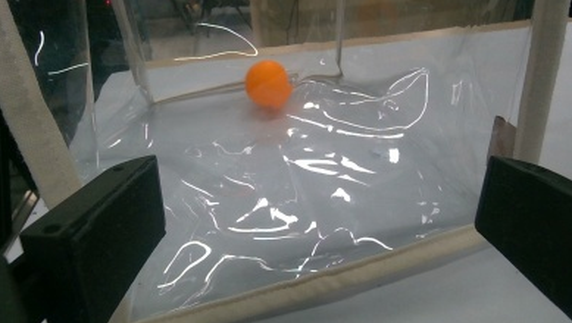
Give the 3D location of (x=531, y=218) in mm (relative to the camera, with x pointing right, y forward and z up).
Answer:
(51, 66, -12)

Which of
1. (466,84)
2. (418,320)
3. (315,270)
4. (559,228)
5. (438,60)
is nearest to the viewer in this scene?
(559,228)

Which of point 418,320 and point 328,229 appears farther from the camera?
point 328,229

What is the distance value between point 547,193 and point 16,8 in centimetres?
13.7

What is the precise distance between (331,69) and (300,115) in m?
0.12

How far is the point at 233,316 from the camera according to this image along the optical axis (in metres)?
0.14

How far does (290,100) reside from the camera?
0.31 m

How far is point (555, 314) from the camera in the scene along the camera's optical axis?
0.14m

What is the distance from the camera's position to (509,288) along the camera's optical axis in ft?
0.48

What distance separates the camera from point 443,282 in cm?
15.0

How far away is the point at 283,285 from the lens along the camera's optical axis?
145mm

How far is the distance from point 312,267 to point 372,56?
0.33 metres

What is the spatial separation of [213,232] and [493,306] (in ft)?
0.46

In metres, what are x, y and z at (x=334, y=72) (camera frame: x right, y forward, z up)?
(0.056, 0.367, 0.103)

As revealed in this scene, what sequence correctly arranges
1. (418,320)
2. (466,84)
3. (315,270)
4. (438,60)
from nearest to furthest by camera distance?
(418,320) < (315,270) < (466,84) < (438,60)

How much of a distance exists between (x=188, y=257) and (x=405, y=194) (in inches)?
5.25

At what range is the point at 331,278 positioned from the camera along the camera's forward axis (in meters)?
0.15

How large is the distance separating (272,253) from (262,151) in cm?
9.2

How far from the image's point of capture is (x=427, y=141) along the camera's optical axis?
24.9cm

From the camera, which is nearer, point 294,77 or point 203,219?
point 203,219

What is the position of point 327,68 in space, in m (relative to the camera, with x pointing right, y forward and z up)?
(0.049, 0.379, 0.111)

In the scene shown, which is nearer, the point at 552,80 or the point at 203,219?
the point at 552,80

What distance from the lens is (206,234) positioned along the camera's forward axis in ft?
0.58
